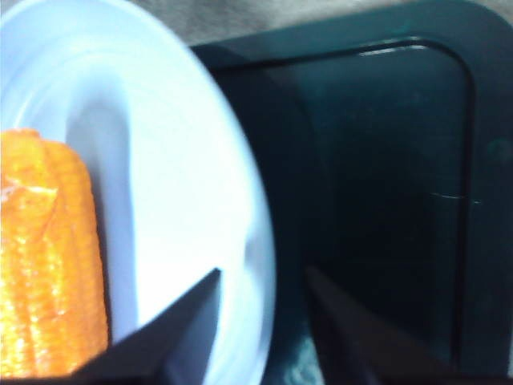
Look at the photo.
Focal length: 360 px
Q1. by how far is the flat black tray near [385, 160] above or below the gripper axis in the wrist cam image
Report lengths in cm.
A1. Roughly 4.0cm up.

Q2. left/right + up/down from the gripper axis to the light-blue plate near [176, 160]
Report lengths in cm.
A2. Go 3.7cm left and 3.0cm up.

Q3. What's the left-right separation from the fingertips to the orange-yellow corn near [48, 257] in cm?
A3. 8.6cm left, more or less.

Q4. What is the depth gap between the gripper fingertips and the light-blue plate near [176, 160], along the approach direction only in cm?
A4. Still 4.0cm.

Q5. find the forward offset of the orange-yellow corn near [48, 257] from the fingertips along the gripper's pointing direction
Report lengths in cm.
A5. 2.1cm.

